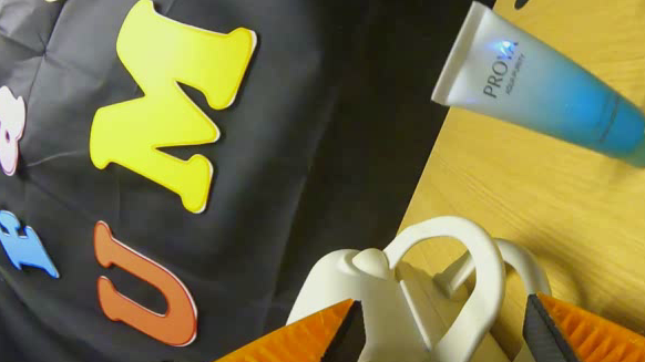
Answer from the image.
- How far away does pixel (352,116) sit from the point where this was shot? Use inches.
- 22.0 inches
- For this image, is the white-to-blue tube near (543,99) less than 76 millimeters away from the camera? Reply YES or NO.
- NO
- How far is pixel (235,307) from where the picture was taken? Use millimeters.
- 651 millimeters
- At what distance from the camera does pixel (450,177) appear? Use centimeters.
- 46.1 centimeters
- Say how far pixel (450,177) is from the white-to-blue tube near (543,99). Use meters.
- 0.353 meters
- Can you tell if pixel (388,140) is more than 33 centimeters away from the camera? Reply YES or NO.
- YES
